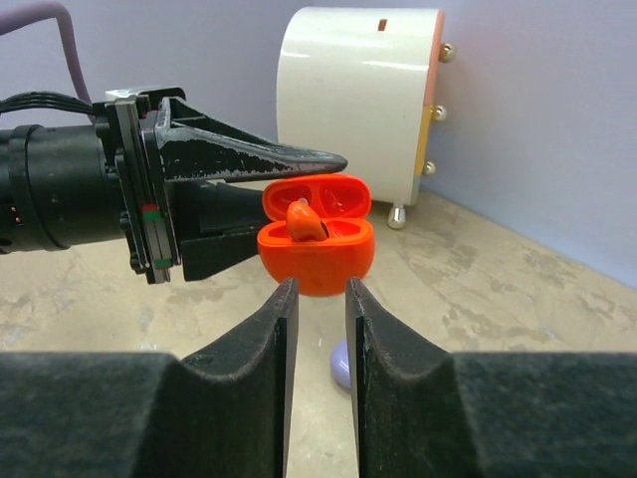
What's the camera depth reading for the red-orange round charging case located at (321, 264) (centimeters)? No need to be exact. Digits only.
16
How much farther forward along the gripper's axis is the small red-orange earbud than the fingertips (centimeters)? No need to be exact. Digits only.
2
